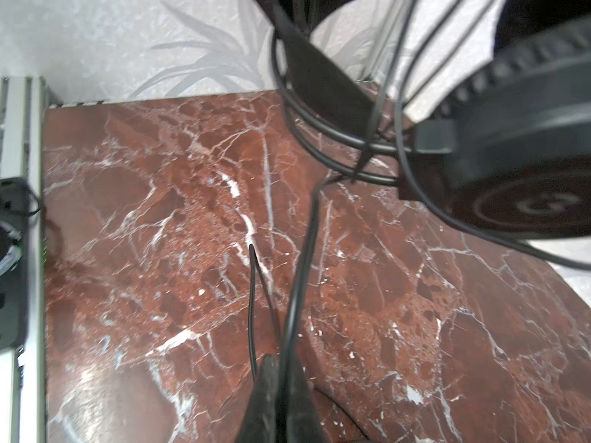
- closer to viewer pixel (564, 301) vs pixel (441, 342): pixel (441, 342)
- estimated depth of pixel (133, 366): 23.5 cm
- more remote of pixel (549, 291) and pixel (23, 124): pixel (549, 291)
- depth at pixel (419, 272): 38.7 cm
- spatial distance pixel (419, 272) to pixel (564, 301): 25.4 cm
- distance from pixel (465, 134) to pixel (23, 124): 53.6 cm
